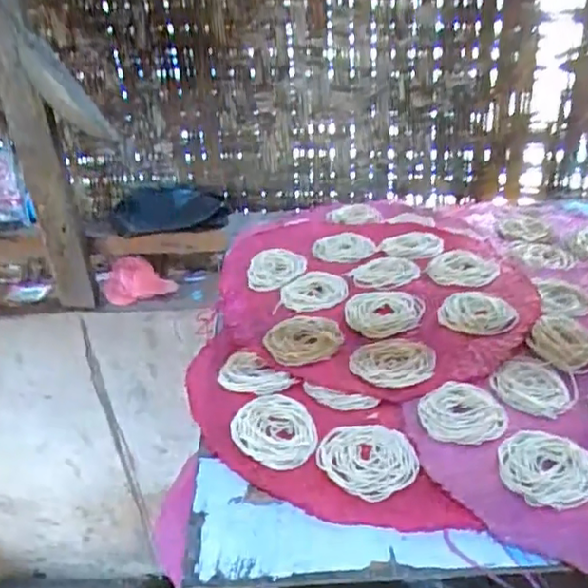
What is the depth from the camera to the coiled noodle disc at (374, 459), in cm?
48.9
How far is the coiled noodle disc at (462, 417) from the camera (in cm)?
51.2
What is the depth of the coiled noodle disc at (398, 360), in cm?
57.7
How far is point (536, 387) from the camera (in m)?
0.536
